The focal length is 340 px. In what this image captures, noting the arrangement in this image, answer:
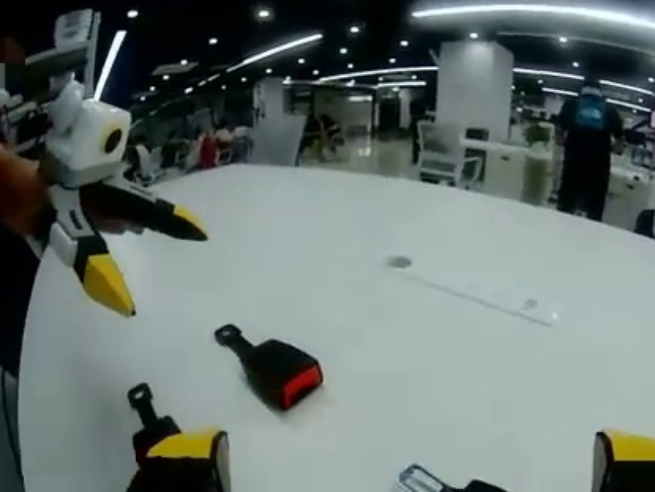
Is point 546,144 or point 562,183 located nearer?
point 562,183

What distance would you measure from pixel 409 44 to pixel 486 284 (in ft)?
19.78

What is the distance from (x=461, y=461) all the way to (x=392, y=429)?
0.207 feet

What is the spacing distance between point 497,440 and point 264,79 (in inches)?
275.77

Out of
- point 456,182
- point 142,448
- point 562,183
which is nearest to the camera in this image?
point 142,448

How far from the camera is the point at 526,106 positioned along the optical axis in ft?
15.12

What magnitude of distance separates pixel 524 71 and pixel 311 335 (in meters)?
6.08

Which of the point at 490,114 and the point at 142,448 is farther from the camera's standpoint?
the point at 490,114

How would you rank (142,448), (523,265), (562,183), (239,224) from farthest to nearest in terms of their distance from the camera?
(562,183) > (239,224) > (523,265) > (142,448)

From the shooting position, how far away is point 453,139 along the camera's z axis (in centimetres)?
295.1

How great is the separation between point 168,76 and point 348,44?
3.58m

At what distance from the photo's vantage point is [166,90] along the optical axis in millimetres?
5707

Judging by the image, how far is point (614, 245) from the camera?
567mm

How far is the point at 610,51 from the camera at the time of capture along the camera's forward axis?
314.8 cm

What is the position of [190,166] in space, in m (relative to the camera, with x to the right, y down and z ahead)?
(-2.295, -1.339, 5.086)

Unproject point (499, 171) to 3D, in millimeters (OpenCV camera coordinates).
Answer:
(1606, -771, 2853)

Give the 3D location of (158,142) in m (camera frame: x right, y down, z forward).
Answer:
(-3.269, -2.005, 5.562)

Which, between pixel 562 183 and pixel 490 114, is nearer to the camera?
pixel 562 183

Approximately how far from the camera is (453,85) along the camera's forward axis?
4805 mm

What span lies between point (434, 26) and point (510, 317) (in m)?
5.73

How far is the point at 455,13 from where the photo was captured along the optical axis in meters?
3.82

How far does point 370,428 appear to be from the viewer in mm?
240

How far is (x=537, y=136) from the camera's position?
306.0 centimetres
